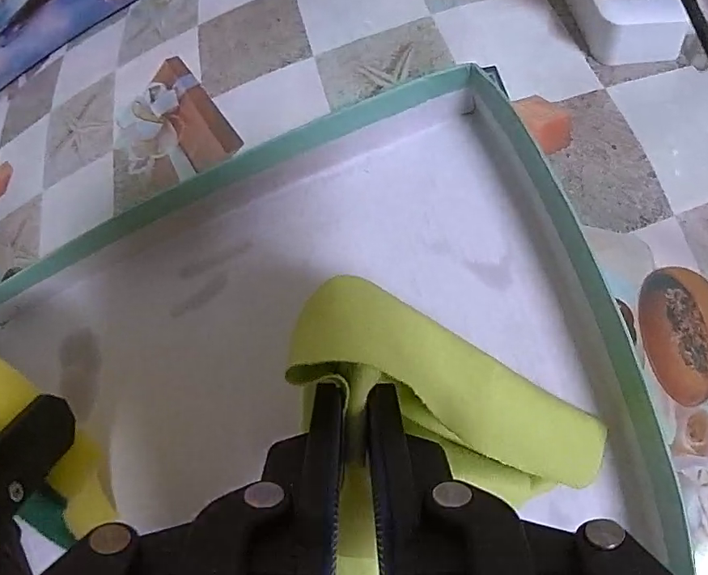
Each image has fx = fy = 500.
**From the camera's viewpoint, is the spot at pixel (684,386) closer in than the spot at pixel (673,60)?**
Yes.

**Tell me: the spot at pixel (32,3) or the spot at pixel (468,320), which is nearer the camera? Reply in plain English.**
The nearer to the camera, of the spot at pixel (32,3) and the spot at pixel (468,320), is the spot at pixel (468,320).

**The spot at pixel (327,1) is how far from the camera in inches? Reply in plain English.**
The distance from the camera to the spot at pixel (327,1) is 9.4 inches.

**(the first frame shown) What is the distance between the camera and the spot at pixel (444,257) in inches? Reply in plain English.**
The distance from the camera to the spot at pixel (444,257) is 7.3 inches.

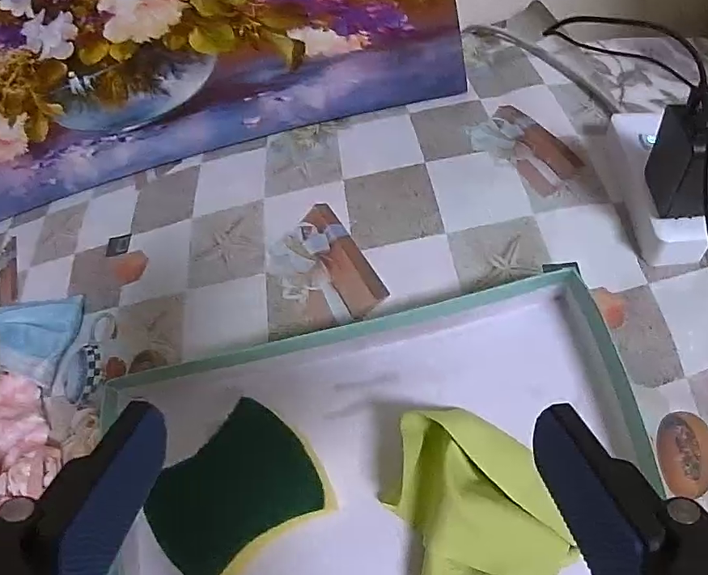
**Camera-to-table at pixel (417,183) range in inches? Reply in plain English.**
The distance from the camera to the table at pixel (417,183) is 13.9 inches.

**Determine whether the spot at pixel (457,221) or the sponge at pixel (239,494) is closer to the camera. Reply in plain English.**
Of the spot at pixel (457,221) and the sponge at pixel (239,494), nearest the camera position is the sponge at pixel (239,494).

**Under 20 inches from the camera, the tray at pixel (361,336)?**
Yes.

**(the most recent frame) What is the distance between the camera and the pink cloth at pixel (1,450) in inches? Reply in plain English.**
The photo places the pink cloth at pixel (1,450) at a depth of 11.1 inches.

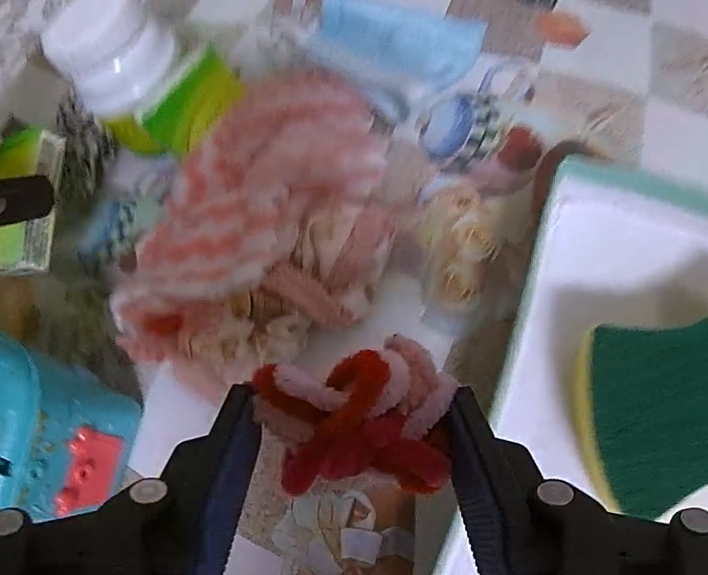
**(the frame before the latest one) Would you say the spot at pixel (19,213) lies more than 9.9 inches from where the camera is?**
Yes.

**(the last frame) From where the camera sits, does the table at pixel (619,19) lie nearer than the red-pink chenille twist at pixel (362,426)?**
No.

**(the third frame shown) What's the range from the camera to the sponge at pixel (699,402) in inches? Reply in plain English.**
The estimated depth of the sponge at pixel (699,402) from the camera is 5.6 inches.

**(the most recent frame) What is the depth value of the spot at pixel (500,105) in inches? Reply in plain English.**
Looking through the camera, the spot at pixel (500,105) is about 9.2 inches away.

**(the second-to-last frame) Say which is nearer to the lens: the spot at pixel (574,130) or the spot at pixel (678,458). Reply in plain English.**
In the depth comparison of the spot at pixel (574,130) and the spot at pixel (678,458), the closer one is the spot at pixel (678,458).

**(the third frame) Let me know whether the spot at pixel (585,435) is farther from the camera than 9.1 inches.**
No.

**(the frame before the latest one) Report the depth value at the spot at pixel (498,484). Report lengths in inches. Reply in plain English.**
The z-distance from the camera to the spot at pixel (498,484) is 8.8 inches.

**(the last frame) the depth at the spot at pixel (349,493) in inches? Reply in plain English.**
The z-distance from the camera to the spot at pixel (349,493) is 7.6 inches.

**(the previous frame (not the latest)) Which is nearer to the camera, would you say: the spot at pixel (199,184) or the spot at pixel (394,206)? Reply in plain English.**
When the spot at pixel (199,184) and the spot at pixel (394,206) are compared by distance to the camera, the closer is the spot at pixel (394,206).

